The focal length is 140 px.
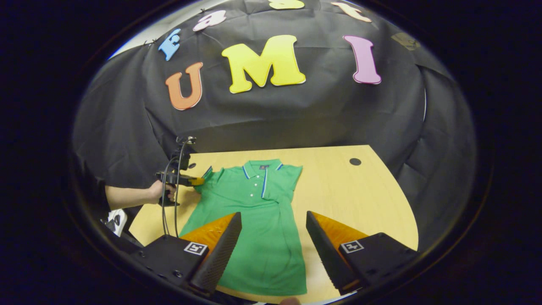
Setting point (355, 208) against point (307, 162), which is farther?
point (307, 162)

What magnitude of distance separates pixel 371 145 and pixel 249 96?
0.702 m

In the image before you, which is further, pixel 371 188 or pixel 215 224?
pixel 371 188

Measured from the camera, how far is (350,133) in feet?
1.960

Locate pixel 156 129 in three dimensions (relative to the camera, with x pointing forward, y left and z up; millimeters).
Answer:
(736, 865, 229)

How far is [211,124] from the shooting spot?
691 millimetres

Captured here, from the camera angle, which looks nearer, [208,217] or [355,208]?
[355,208]

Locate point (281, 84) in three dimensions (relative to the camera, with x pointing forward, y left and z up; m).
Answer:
(0.515, -0.044, 0.354)

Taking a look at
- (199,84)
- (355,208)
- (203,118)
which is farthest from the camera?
(203,118)

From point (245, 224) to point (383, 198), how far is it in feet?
1.494

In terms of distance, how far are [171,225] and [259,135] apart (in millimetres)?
627

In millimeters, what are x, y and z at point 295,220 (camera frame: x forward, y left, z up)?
(343, -67, -206)

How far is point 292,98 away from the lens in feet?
1.795

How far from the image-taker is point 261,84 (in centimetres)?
53.0

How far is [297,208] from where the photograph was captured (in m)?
0.380

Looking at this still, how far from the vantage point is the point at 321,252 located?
0.082m

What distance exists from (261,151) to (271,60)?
0.527 metres

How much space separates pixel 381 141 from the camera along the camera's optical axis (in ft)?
1.866

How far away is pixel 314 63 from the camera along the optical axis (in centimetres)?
42.6

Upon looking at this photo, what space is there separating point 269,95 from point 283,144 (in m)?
0.289

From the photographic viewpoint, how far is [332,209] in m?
0.348

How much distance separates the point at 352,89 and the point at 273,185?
0.570m

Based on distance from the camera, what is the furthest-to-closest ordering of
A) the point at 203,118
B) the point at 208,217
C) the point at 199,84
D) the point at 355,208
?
the point at 203,118 > the point at 199,84 > the point at 208,217 > the point at 355,208
